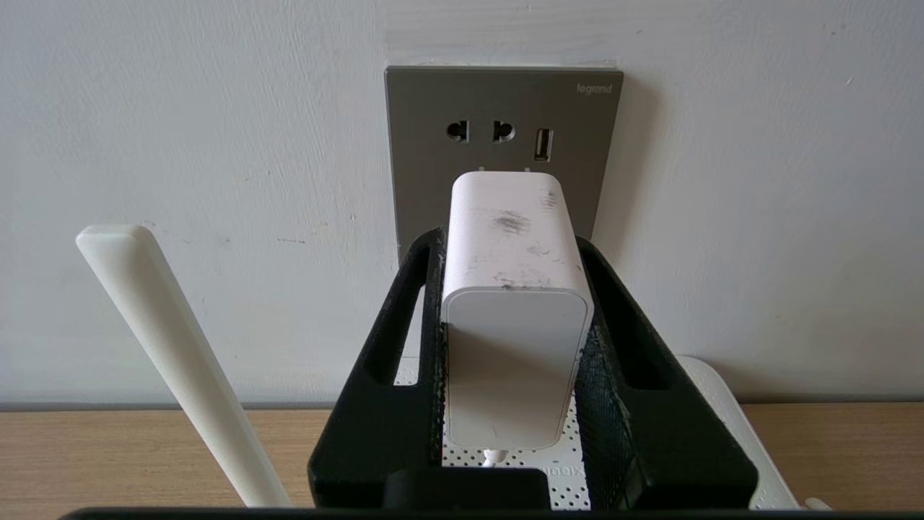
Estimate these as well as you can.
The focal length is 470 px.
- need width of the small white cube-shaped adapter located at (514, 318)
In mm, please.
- My estimate is 30 millimetres.
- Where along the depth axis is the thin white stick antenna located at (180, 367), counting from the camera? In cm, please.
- About 11.6 centimetres.
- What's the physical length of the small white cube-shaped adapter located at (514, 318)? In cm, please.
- Looks like 7.2 centimetres.
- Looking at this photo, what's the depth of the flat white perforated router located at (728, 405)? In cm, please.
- That's 22.4 centimetres.
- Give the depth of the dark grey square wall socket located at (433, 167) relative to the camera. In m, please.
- 0.183 metres, roughly.
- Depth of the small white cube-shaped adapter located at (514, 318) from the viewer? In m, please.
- Its depth is about 0.092 metres.
